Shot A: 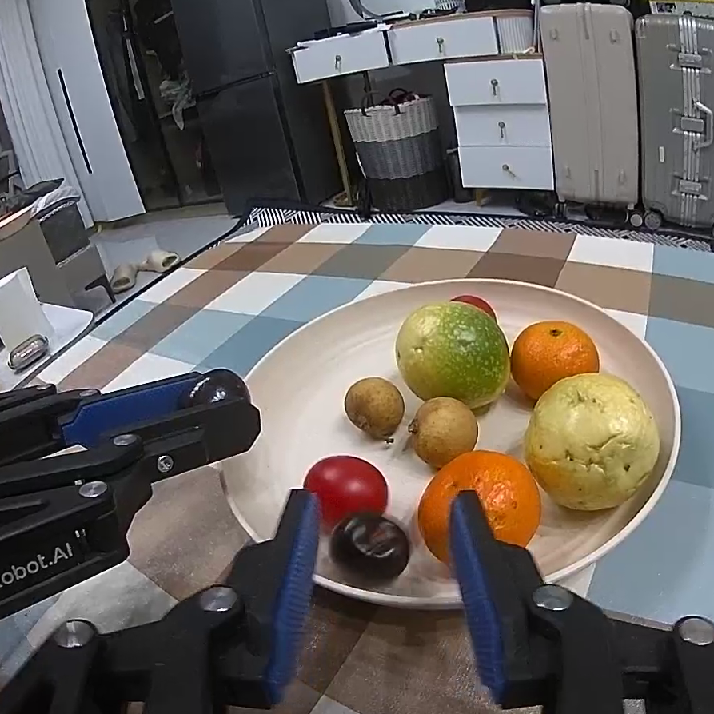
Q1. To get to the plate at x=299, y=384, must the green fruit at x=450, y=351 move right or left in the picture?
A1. left

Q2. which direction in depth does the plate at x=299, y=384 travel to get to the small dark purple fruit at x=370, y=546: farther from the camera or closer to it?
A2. closer

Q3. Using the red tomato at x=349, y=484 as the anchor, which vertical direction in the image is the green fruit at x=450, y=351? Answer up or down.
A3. up

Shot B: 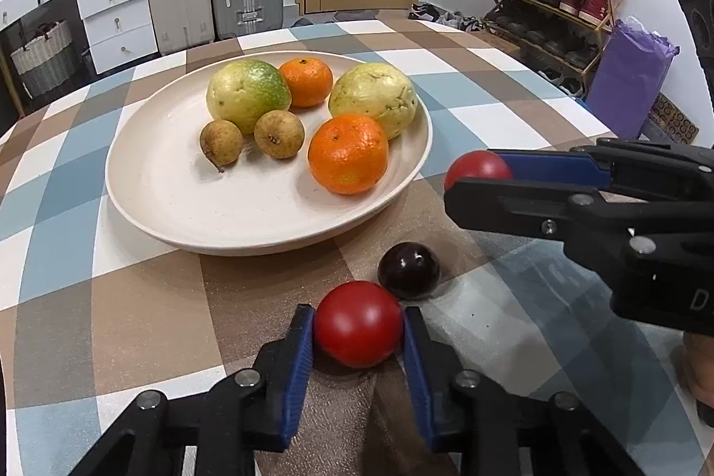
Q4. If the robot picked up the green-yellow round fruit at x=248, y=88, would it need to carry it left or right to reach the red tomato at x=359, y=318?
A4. right

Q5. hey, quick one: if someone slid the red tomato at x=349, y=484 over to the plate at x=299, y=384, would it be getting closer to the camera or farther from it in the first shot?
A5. farther

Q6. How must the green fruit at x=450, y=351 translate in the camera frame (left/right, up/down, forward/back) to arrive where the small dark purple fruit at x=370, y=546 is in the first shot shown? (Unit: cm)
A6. left 3.1; down 6.5; back 4.8

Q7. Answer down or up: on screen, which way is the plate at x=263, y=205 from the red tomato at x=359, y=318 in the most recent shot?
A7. up

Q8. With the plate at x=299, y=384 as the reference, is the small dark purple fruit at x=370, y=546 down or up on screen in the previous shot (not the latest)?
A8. down

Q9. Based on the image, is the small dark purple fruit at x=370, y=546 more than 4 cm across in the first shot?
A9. no

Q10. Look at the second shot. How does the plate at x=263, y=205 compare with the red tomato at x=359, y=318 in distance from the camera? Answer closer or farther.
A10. farther

